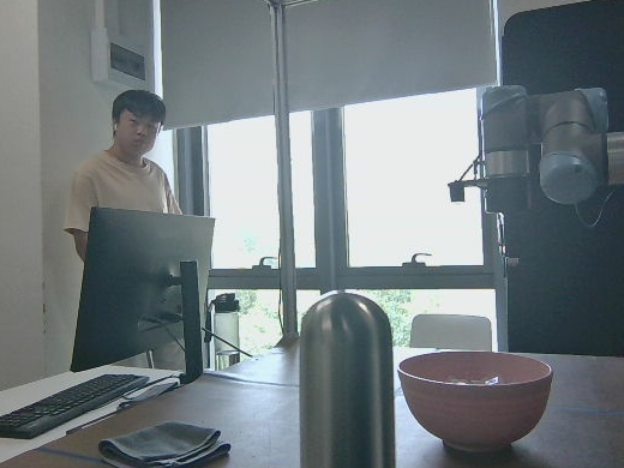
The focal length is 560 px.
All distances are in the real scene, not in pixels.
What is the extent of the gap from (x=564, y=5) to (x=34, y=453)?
95.99 inches

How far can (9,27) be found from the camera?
2.409 m

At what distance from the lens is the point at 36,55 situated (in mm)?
2346

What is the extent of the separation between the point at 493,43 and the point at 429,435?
2.206 m

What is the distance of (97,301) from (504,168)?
79.6 cm

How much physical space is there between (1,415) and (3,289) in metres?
1.355

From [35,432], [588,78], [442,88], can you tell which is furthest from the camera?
[442,88]

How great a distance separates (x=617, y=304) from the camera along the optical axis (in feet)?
7.092

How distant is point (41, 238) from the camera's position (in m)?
2.314

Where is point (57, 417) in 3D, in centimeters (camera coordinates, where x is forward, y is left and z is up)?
(118.6, 54.2, -38.9)

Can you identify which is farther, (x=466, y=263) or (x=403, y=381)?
(x=466, y=263)

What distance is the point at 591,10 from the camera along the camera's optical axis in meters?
2.259

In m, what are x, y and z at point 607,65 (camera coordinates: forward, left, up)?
(2.228, -1.184, 0.675)

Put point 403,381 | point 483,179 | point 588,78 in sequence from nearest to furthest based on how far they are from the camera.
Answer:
point 403,381 → point 483,179 → point 588,78

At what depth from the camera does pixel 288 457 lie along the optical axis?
70.2 cm

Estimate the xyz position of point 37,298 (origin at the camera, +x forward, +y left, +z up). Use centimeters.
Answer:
(231.0, 113.6, -26.6)

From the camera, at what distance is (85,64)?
2.622m

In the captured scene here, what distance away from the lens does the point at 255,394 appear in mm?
1004

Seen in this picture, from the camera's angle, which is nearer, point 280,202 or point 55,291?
point 280,202

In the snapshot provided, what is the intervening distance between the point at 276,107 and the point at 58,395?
92.1 centimetres

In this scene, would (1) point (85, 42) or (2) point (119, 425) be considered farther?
(1) point (85, 42)

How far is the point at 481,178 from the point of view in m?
0.960

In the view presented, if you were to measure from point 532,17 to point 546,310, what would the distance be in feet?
4.005
